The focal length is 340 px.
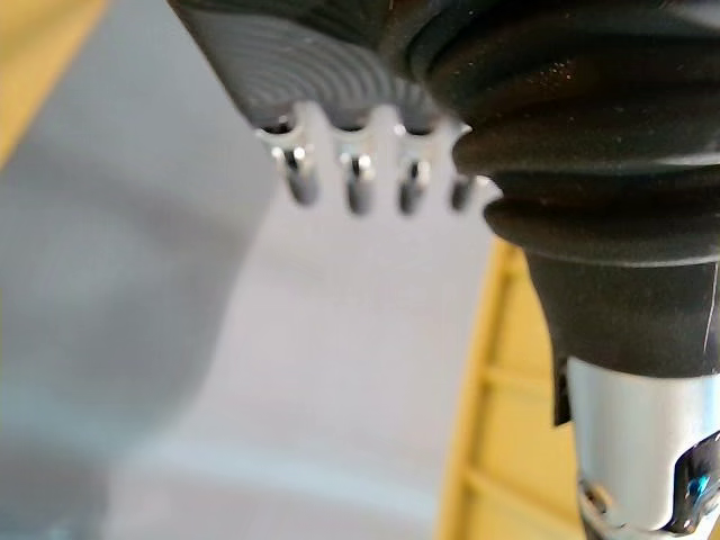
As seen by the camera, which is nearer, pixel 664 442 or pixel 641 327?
pixel 641 327

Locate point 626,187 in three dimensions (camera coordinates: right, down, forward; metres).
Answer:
(0.058, -0.021, 0.077)

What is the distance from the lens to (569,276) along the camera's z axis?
86 mm

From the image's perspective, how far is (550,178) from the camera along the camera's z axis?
2.56 inches

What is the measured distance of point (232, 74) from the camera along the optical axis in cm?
7.1

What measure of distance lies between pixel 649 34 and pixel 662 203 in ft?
0.102

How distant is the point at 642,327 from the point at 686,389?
3.5 centimetres

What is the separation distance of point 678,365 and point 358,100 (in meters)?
0.104

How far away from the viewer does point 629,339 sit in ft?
0.286

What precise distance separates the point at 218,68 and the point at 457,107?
49 mm

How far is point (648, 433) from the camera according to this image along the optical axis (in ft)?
0.419

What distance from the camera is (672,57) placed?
0.045m

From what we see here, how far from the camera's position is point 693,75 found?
44 mm

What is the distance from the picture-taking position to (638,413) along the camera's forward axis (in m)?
0.117

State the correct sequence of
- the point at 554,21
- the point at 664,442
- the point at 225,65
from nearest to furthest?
1. the point at 554,21
2. the point at 225,65
3. the point at 664,442

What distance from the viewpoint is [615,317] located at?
86 millimetres

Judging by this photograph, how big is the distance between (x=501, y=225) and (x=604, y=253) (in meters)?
0.020

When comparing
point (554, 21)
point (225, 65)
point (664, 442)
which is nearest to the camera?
point (554, 21)

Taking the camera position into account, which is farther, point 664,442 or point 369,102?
point 664,442

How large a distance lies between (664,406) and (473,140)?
0.107 m

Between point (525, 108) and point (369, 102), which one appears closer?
point (525, 108)

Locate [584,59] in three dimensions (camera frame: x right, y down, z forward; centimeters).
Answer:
(3.0, -3.1, 4.8)

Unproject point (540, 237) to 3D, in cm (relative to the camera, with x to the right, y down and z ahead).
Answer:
(3.3, -0.8, 6.6)
